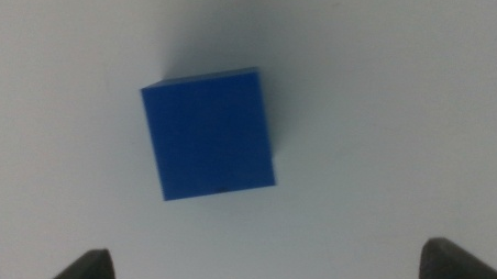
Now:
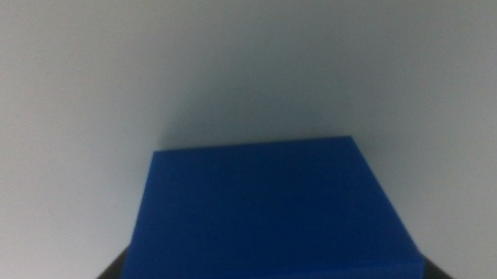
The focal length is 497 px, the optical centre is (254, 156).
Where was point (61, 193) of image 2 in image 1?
[132, 130]
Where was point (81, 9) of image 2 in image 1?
[149, 39]
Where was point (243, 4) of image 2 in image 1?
[219, 36]
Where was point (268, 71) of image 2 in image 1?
[232, 68]
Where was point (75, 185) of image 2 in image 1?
[139, 126]
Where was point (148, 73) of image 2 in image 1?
[176, 68]
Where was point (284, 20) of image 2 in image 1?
[238, 43]
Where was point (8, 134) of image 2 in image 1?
[112, 98]
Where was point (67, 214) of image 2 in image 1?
[134, 143]
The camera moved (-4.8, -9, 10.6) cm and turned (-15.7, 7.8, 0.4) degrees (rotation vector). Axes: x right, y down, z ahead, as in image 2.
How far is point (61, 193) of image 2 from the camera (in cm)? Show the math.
Same point in image 1: (132, 130)
Lens distortion: small
Corrected for the turn = (132, 130) rotated by (15.7, -7.8, -0.4) degrees = (47, -16)
Parallax in y = -16 - 193 = -209 px
Pixels from centre = -16 - 156 = -172 px
Depth = (focal length × move down - pixels from centre × move ahead) / parallax = (497 × (-9) - (-172) × 10.6) / (-209) = (-4473 - (-1823.2)) / (-209) = -2649.8 / (-209) = 12.7 cm
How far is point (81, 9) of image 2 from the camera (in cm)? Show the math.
Same point in image 1: (149, 39)
Lens distortion: small
Corrected for the turn = (149, 39) rotated by (15.7, -7.8, -0.4) degrees = (57, -127)
Parallax in y = -127 - 9 = -136 px
Pixels from centre = -127 - 156 = -283 px
Depth = (focal length × move down - pixels from centre × move ahead) / parallax = (497 × (-9) - (-283) × 10.6) / (-136) = (-4473 - (-2999.8)) / (-136) = -1473.2 / (-136) = 10.8 cm
